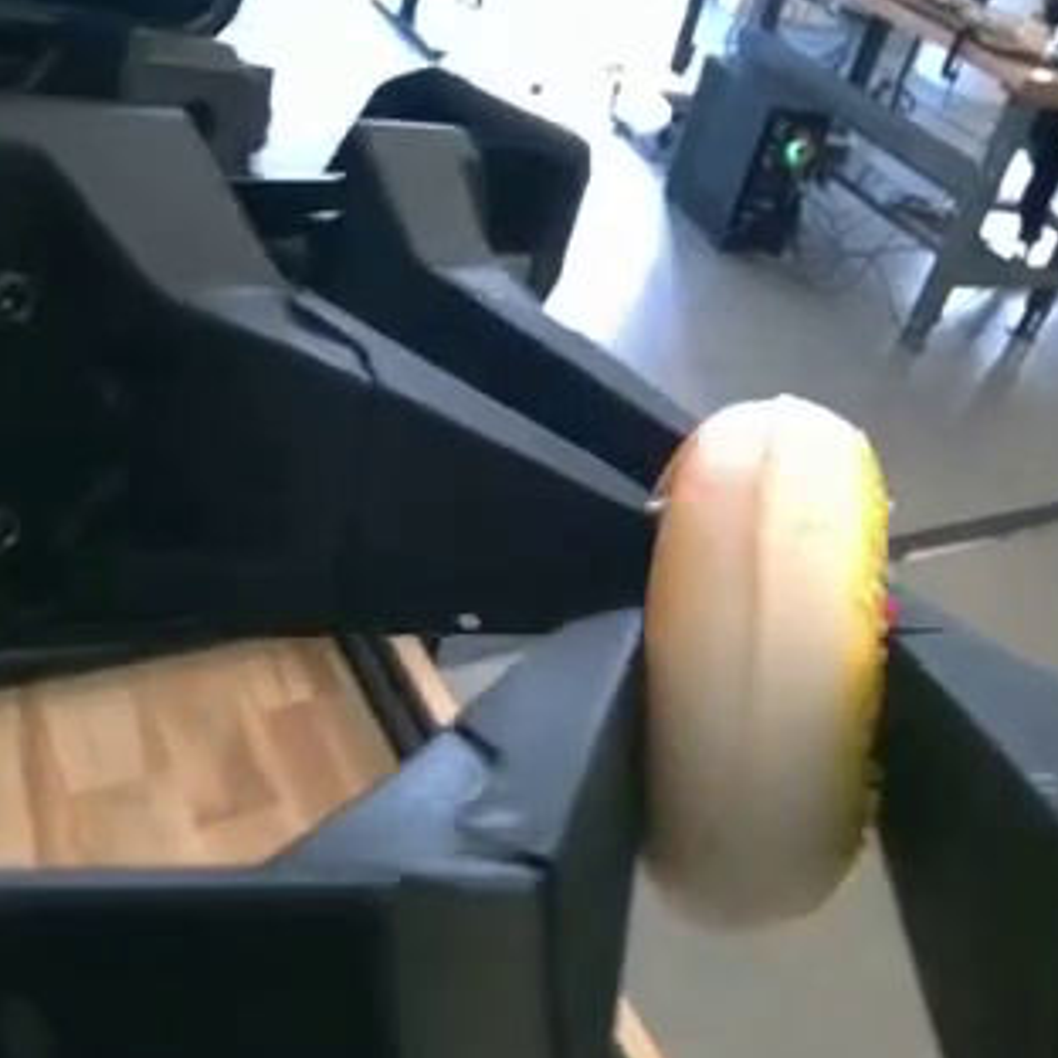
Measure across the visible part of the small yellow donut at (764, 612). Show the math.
True span ≈ 4.7 cm
Edge pixels: (766, 401), (766, 920)
Span in pixels = 920 - 401 = 519 px
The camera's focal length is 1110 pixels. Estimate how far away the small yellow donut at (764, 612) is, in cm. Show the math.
Distance from the camera = focal length · true span / span in pixels = 1110 · 4.7 / 519 = 10.1 cm
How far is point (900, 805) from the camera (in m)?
0.092
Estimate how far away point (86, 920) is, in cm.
3.3
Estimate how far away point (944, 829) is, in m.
0.083
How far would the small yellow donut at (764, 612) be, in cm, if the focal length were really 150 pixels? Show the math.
Distance from the camera = focal length · true span / span in pixels = 150 · 4.7 / 519 = 1.4 cm
